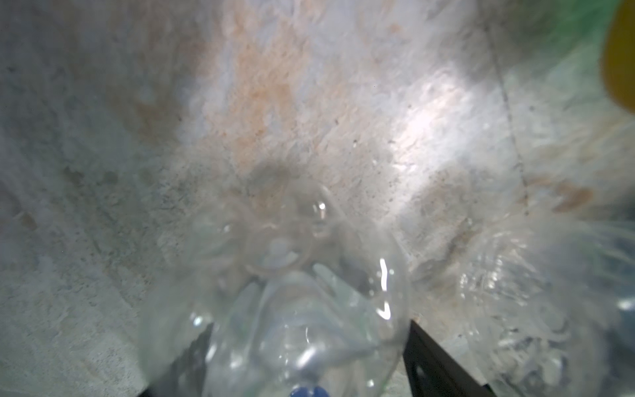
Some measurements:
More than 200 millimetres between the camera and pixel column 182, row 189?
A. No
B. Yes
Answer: A
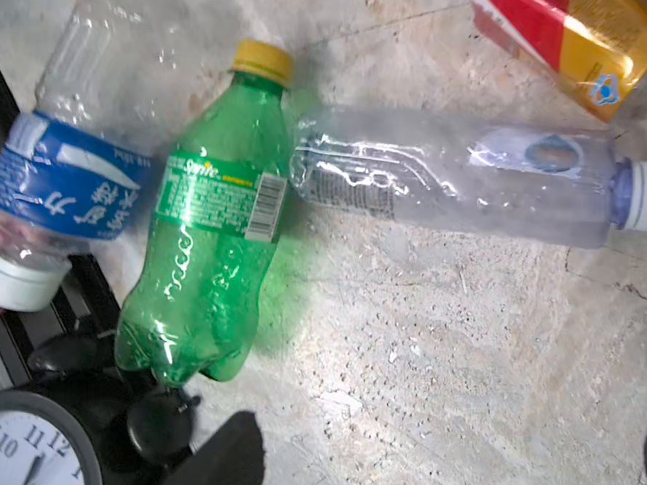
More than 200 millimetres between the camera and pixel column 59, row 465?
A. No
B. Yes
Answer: B
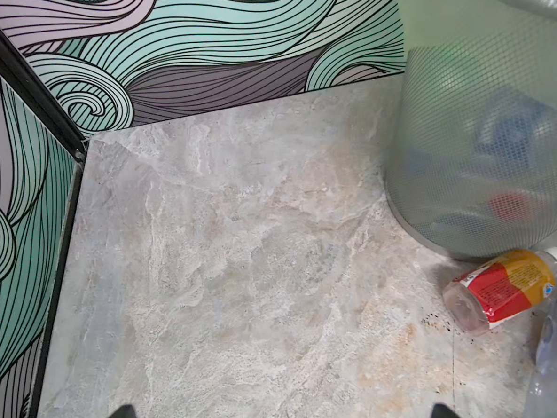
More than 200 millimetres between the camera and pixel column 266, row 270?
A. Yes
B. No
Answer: A
